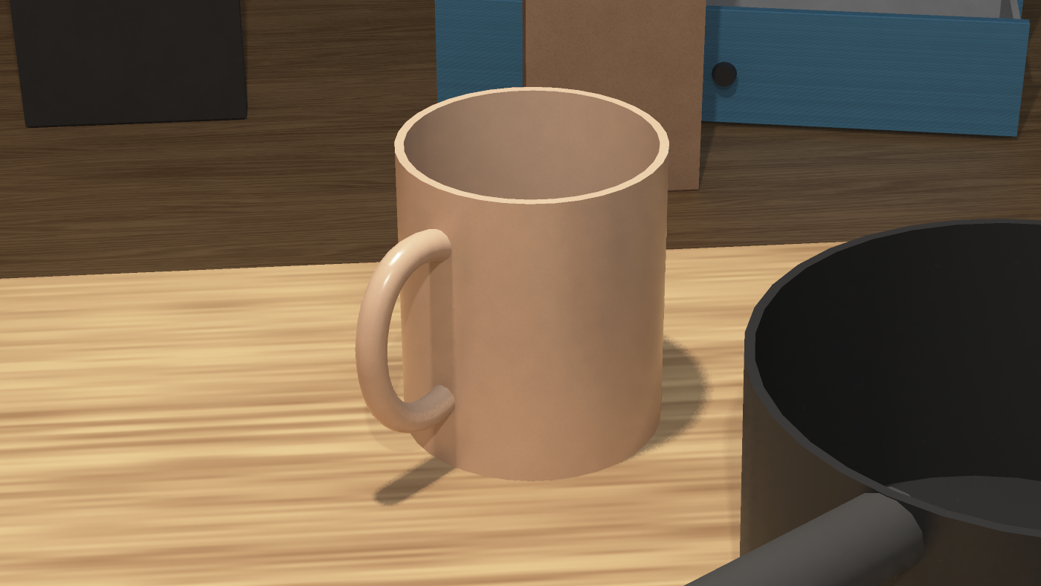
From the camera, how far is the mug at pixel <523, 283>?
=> 0.670 meters
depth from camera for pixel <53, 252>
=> 2.182 meters
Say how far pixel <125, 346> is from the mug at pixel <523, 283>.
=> 0.185 meters
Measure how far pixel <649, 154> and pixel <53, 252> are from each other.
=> 1.557 meters
